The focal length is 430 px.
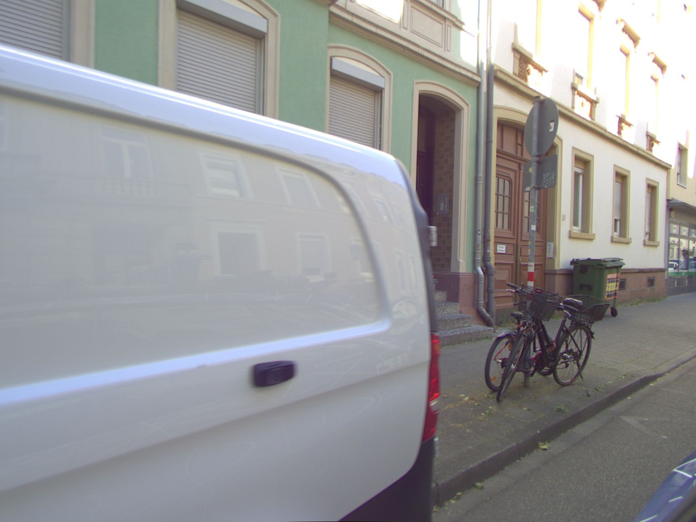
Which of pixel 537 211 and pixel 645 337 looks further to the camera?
pixel 537 211

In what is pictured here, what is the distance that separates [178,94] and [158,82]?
0.05 meters

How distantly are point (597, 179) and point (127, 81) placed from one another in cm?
1274

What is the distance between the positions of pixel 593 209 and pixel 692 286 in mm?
10647

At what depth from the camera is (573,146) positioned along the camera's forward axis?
10.4 metres

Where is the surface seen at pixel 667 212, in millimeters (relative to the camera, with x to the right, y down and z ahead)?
(11374, -1645, 15582)

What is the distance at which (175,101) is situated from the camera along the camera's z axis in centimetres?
106

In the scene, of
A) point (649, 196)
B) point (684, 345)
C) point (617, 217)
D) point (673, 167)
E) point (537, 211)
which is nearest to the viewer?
point (684, 345)

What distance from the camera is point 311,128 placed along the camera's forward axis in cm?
140

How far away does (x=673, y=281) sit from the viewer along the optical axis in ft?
53.2

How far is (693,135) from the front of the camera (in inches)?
680

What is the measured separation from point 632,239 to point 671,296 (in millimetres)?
4235

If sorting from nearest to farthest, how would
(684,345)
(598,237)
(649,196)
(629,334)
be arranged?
(684,345)
(629,334)
(598,237)
(649,196)

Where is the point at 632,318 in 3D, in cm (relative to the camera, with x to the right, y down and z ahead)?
(629, 123, 970)

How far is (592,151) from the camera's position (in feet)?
36.6

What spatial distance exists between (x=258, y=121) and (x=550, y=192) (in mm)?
10007

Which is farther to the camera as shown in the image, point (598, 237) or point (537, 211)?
point (598, 237)

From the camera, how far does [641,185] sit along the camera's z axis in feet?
44.9

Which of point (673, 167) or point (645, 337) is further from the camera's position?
point (673, 167)

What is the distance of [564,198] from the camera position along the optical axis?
10112 millimetres

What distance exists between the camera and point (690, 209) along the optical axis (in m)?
17.5

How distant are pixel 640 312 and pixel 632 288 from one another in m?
2.67

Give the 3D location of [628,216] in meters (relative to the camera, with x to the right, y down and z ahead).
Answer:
(8.47, -1.30, 13.20)
